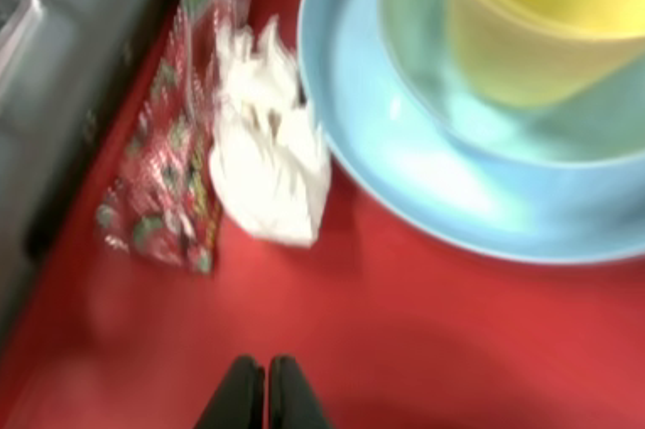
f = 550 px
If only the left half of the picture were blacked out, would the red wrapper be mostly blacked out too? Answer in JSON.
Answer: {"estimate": "yes"}
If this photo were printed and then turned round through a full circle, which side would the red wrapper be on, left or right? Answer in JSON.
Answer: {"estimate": "left"}
